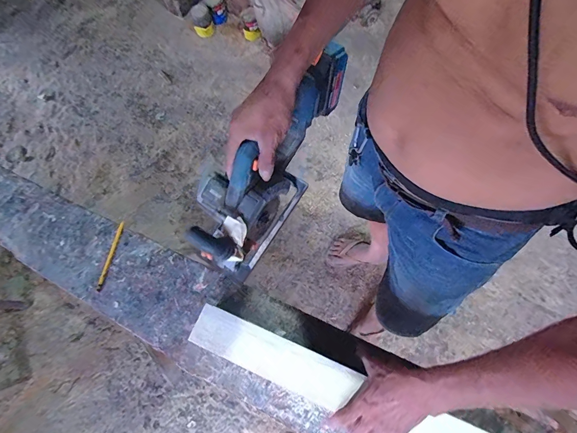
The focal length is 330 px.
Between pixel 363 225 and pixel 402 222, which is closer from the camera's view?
pixel 402 222

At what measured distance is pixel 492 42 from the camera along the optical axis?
0.877ft

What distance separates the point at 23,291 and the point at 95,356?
42.2cm

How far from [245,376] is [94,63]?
73.94 inches

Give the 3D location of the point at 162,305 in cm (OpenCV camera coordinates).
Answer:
(-27.2, 19.2, 71.7)

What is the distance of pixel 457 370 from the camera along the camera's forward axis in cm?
43.1

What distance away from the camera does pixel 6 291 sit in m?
1.367

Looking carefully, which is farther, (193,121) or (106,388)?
(193,121)

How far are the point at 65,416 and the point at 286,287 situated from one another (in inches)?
37.30

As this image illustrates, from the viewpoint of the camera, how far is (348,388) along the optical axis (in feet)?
1.906

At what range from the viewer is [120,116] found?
1.678m

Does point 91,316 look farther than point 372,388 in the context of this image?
Yes

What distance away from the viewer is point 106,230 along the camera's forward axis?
0.775 m

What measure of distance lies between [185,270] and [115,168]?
1.122 metres

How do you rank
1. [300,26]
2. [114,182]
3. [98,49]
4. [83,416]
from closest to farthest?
[300,26], [83,416], [114,182], [98,49]

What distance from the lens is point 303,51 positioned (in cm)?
43.9

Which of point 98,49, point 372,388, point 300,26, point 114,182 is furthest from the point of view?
point 98,49

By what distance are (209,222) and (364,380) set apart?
3.531 ft

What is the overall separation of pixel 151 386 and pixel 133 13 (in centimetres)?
198.0

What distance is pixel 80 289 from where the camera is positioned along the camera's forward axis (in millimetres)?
733

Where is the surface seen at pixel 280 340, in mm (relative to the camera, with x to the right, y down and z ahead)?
(-16, 235, 629)

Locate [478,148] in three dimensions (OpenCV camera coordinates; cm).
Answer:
(19.4, -7.0, 33.8)

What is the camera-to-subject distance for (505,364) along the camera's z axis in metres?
0.373
